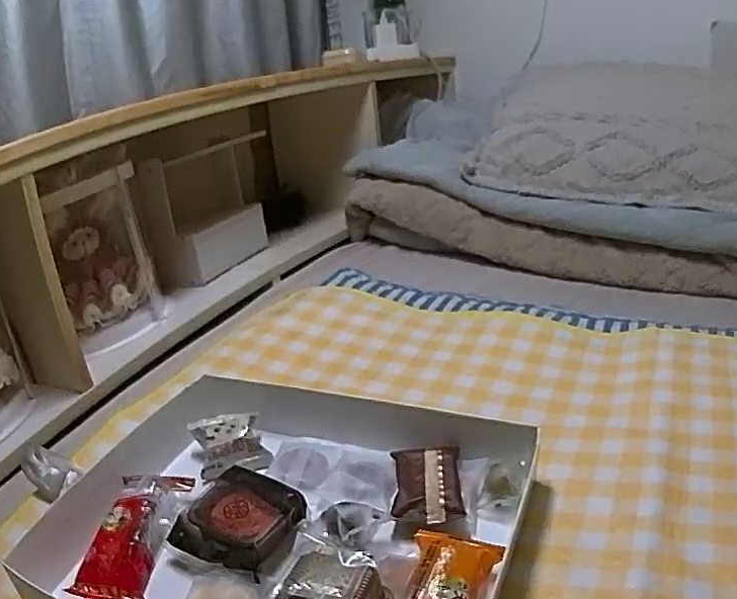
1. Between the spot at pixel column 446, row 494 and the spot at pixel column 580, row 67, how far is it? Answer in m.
~0.979 m
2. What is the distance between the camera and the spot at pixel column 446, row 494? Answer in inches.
16.6 in, roughly.
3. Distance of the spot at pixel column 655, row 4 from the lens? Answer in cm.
I'd say 108.5 cm.
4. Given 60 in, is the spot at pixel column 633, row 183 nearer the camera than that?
yes
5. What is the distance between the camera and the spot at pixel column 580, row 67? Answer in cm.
Looks like 111.9 cm.
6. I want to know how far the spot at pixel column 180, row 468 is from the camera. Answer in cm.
Around 51.4 cm.
